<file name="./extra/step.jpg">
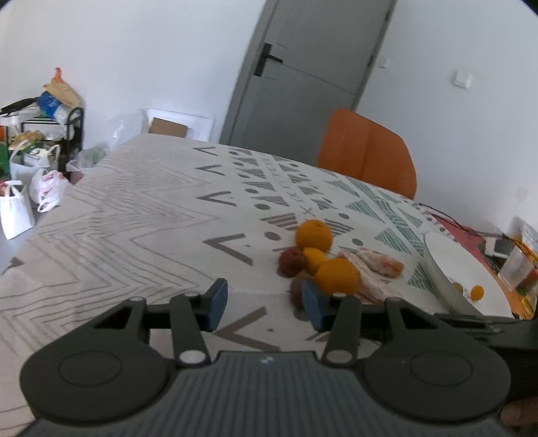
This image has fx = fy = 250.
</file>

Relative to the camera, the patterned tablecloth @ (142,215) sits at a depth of 21.8cm.
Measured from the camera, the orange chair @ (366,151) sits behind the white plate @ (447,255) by 49.9cm.
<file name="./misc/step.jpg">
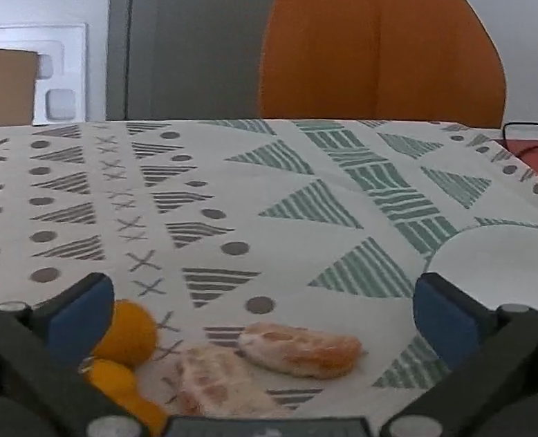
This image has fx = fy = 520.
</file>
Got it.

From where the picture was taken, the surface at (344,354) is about 27.6cm away.
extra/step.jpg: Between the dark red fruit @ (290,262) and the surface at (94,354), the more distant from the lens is the dark red fruit @ (290,262).
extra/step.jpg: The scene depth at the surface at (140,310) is 8.2cm.
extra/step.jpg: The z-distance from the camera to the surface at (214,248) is 21.5cm.
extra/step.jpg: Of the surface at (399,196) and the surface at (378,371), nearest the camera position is the surface at (378,371).
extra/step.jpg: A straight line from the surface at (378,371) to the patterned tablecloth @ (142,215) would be 22.8cm long.
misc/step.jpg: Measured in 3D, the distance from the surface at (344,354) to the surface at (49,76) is 157.2cm.
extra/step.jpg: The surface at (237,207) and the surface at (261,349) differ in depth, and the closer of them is the surface at (261,349).
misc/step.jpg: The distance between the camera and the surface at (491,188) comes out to 48.9cm.
